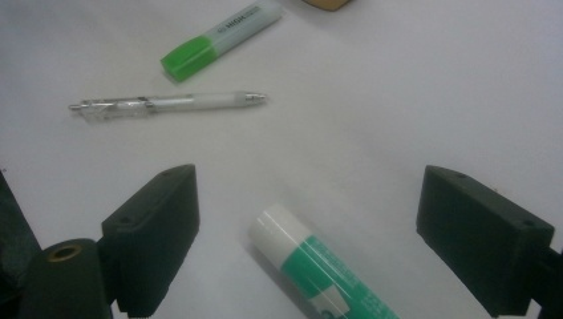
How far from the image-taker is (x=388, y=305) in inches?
5.91

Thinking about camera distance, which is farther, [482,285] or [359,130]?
[359,130]

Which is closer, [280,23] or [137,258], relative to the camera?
[137,258]

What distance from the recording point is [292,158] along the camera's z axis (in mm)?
196

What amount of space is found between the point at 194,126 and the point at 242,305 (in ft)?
0.410

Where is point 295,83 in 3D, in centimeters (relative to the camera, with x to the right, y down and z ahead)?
(1.2, -6.1, 23.1)

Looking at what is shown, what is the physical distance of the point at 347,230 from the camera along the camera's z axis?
0.170 metres

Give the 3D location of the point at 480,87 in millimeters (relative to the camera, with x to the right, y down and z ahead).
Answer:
(155, -57, 224)

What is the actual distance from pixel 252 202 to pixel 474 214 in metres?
0.129

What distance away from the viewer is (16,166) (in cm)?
19.9

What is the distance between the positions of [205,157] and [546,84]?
26.5 centimetres

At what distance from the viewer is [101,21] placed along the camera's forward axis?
28.0 cm

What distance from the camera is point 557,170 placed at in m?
0.185

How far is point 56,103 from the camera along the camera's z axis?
228 mm

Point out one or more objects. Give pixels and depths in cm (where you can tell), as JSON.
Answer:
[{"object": "glue stick", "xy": [325, 270], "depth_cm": 13.4}, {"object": "pouch", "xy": [325, 4]}, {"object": "highlighter", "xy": [219, 39], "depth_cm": 24.2}]

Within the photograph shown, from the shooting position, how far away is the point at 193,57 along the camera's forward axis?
0.232 metres

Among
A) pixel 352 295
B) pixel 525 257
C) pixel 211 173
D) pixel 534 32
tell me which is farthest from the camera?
pixel 534 32

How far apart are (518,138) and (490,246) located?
179mm
